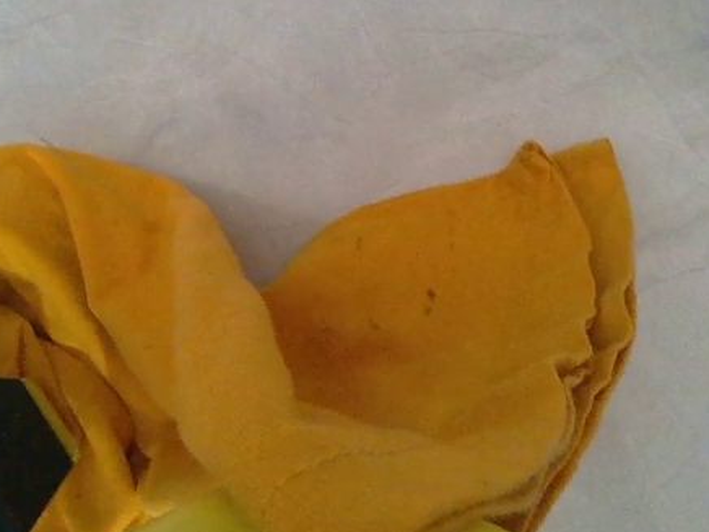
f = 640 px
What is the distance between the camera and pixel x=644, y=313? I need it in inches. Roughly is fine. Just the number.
9
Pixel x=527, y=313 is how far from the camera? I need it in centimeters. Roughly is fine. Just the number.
24
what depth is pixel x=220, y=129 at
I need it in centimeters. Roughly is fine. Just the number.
27
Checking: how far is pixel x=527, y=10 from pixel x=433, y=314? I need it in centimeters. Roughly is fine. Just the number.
12
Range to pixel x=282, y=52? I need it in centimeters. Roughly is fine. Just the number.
26
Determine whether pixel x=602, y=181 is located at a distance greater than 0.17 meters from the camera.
Yes
